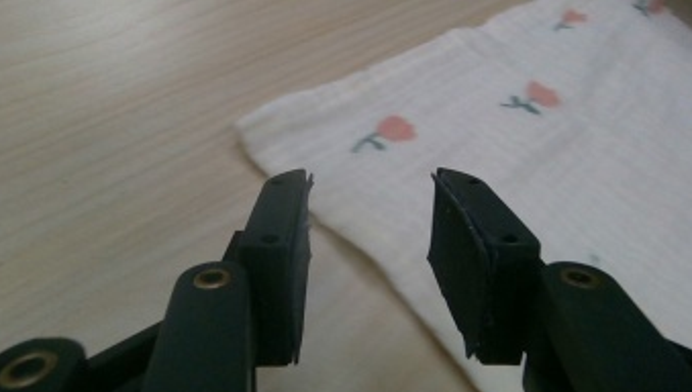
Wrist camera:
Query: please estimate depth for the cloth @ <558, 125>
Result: 0.207 meters
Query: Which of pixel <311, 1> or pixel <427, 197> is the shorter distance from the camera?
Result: pixel <427, 197>
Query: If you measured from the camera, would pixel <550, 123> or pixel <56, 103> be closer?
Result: pixel <56, 103>
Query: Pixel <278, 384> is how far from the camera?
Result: 0.124 meters
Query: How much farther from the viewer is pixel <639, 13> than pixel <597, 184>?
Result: 0.090 meters
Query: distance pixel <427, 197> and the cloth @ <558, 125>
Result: 0.084 meters
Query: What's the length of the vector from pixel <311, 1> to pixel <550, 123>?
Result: 0.129 meters
